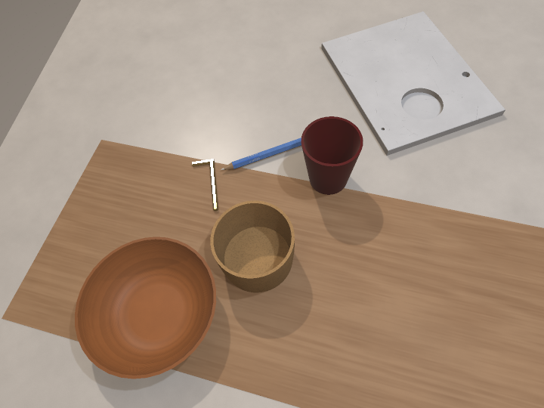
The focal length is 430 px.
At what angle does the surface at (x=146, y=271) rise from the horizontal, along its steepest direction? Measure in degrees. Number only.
37

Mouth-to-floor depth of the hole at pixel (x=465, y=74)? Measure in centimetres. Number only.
0.8

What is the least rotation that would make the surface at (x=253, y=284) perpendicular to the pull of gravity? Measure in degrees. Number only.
87

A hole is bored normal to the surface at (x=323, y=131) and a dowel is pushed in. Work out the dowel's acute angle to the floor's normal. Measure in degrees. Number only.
82

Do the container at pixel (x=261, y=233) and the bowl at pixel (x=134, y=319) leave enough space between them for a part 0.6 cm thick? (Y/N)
Y

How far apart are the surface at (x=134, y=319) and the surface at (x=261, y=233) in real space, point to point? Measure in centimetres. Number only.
17.0

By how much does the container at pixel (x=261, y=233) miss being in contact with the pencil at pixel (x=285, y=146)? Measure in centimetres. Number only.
8.3

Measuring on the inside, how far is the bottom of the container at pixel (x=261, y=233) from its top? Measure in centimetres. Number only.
5.4

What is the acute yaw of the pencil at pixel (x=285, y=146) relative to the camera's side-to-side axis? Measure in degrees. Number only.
21

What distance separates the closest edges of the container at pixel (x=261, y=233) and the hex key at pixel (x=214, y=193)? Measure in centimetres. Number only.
3.9

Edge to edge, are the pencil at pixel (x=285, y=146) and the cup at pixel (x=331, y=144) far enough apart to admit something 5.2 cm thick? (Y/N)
N

